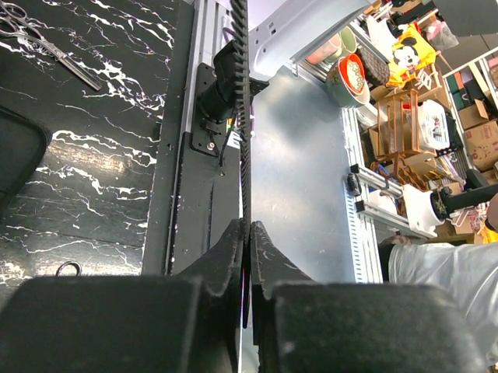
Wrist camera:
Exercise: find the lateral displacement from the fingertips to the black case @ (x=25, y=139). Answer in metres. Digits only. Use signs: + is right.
-0.259

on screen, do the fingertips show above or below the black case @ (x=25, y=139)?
below

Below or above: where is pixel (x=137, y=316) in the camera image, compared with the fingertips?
below

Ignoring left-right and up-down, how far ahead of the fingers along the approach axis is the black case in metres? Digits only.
0.185

